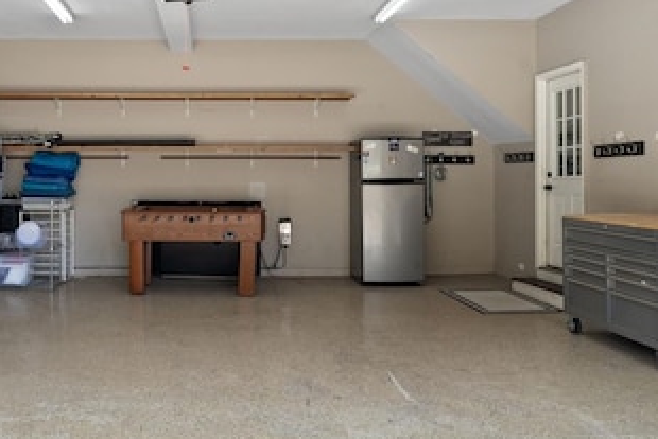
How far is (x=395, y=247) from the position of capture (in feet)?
22.7

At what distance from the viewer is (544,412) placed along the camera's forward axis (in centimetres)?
331

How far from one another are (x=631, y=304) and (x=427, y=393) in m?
1.61

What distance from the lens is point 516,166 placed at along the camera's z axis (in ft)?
23.5

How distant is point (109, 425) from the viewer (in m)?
2.80

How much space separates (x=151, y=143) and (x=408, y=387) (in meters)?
4.39

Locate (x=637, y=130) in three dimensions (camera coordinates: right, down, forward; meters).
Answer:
(2.26, -0.68, 5.27)

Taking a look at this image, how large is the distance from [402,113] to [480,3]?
69.5 inches

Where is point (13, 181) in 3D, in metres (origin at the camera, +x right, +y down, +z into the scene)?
(-3.57, -0.43, 6.77)

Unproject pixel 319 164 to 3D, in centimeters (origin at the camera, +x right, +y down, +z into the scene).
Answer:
(-14, -63, 736)

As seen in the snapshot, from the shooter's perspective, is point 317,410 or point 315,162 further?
point 315,162

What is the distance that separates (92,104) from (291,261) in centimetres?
288

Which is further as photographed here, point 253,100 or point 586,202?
point 253,100

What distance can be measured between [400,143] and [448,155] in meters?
0.87

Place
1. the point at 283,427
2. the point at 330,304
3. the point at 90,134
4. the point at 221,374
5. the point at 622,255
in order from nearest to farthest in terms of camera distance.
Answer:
the point at 283,427
the point at 221,374
the point at 622,255
the point at 330,304
the point at 90,134

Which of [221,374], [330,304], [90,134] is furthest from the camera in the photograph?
[90,134]

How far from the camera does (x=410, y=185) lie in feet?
22.9

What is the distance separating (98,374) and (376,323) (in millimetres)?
2305

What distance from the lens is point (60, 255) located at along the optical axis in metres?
6.55

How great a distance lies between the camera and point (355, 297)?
6186 millimetres

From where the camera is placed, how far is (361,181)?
6939 millimetres

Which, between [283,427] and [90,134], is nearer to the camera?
[283,427]

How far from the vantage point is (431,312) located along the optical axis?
18.3 ft
